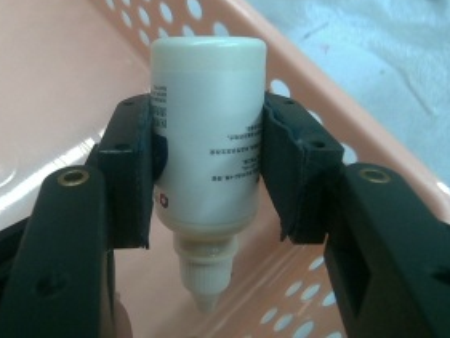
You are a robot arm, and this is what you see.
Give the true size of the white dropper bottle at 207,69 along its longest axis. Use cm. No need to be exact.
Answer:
8 cm.
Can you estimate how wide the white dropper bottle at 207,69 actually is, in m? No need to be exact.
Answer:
0.03 m.
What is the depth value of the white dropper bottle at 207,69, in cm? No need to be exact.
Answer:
9 cm.
